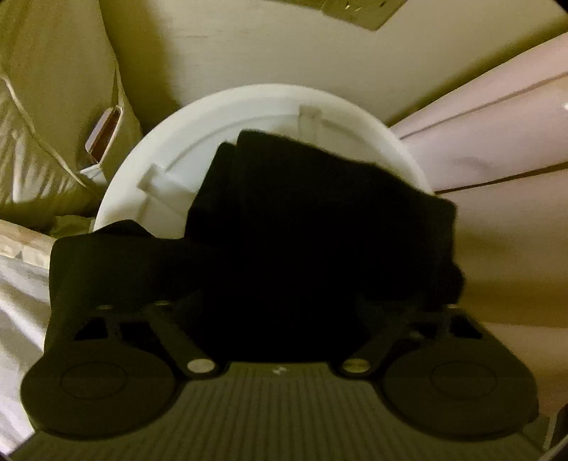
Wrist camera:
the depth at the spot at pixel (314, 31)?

Approx. 27.8 centimetres

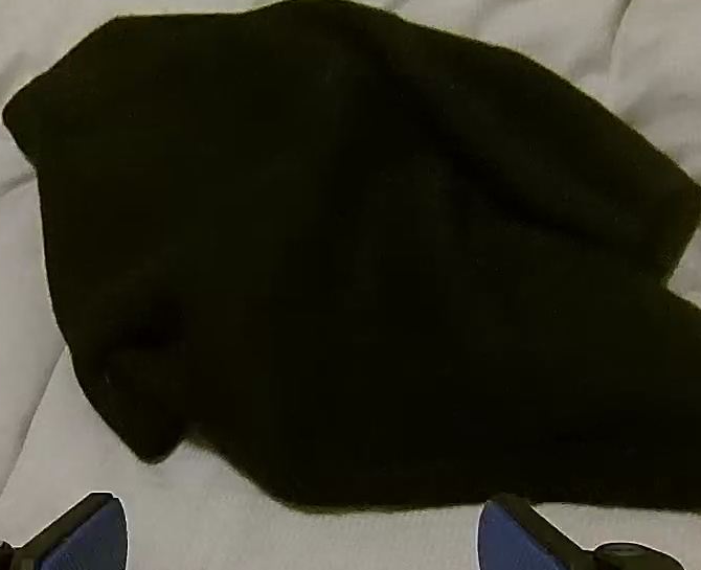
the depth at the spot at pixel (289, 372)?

Approx. 37.5 centimetres

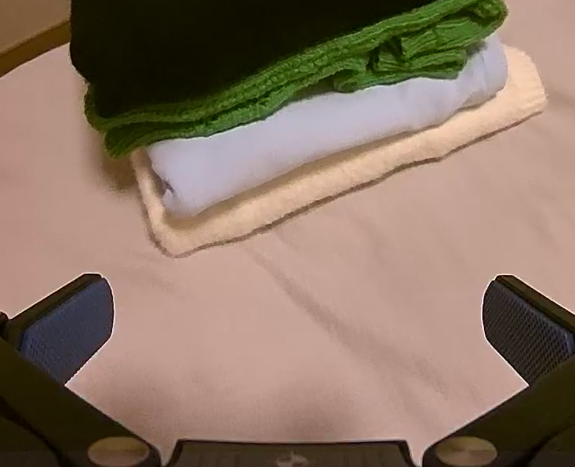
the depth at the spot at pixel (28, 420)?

Approx. 6.5 centimetres

